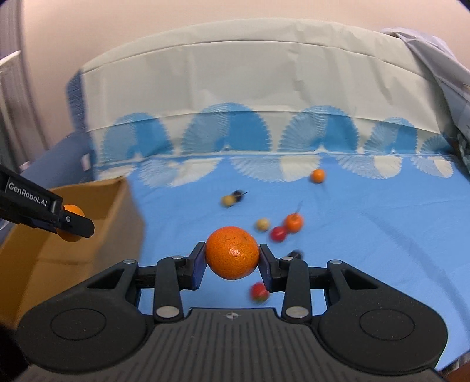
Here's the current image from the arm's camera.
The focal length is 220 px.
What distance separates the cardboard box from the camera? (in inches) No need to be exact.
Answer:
13
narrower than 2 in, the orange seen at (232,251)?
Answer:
yep
